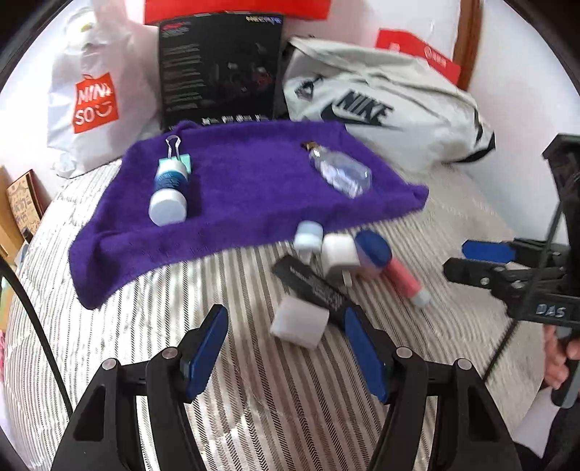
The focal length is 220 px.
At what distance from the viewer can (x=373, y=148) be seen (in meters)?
0.334

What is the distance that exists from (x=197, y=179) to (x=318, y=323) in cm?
21.4

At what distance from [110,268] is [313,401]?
0.610ft

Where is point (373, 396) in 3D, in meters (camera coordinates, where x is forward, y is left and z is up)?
(0.123, -0.061, -0.101)

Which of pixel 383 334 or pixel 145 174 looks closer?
pixel 383 334

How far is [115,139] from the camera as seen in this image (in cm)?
24.5

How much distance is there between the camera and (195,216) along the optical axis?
0.670 feet

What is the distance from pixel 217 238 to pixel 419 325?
185 mm

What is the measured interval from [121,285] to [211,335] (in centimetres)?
13.0

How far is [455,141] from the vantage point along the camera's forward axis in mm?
257

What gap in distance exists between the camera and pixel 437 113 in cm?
24.0

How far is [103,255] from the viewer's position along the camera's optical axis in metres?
0.134

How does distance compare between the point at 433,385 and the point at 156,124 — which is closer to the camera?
the point at 433,385

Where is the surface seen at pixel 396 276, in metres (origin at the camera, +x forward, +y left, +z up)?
(0.178, -0.097, -0.023)

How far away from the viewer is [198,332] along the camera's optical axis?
0.085m

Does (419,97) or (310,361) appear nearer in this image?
(310,361)

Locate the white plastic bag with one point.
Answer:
(91, 105)

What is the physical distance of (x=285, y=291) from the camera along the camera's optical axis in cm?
17.1
